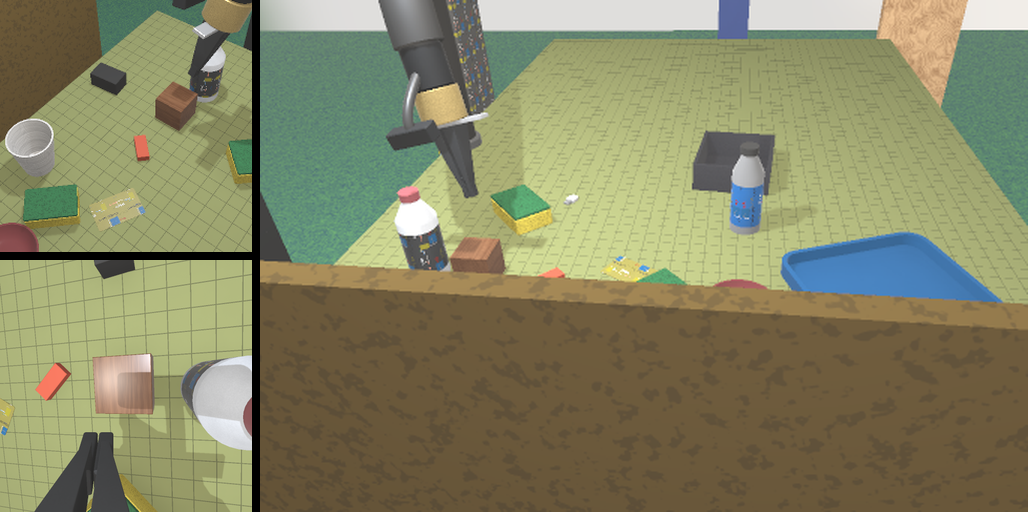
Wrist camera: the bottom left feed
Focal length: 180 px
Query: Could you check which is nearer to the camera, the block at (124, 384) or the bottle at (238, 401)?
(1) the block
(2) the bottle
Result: 2
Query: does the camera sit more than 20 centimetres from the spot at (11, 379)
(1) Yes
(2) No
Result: 1
